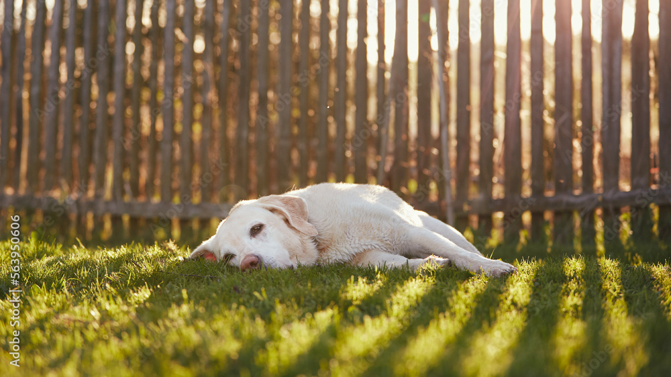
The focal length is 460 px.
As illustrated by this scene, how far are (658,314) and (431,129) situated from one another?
3.00m

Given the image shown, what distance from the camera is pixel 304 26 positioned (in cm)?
488

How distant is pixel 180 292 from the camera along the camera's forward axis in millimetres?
2270

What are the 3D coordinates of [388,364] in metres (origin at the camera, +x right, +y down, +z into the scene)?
(0.16, 0.52, 1.35)

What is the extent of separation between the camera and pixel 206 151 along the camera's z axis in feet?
16.8

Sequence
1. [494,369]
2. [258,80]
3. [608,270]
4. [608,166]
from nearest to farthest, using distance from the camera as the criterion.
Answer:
[494,369] → [608,270] → [608,166] → [258,80]

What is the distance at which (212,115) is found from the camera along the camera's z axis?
518 cm

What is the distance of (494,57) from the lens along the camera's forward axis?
448cm

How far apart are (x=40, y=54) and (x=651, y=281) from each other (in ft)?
21.0

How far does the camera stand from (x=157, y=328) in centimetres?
168

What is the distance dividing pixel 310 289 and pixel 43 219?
15.5 feet

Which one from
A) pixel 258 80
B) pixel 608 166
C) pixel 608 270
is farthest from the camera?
pixel 258 80

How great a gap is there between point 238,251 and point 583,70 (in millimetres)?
3467

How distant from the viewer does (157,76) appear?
5.26 m

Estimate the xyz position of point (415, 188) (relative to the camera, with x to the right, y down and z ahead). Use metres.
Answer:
(0.84, 0.00, 4.82)

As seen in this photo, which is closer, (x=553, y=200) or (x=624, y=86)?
(x=553, y=200)

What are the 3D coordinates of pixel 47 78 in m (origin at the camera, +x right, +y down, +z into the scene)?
(-3.53, -1.35, 5.64)

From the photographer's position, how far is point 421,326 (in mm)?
1675

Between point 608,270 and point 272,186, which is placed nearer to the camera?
point 608,270

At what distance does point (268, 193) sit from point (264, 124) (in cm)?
76

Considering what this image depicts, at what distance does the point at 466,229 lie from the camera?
4.55 meters

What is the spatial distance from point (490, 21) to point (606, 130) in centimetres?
147

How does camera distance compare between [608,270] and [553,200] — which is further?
[553,200]
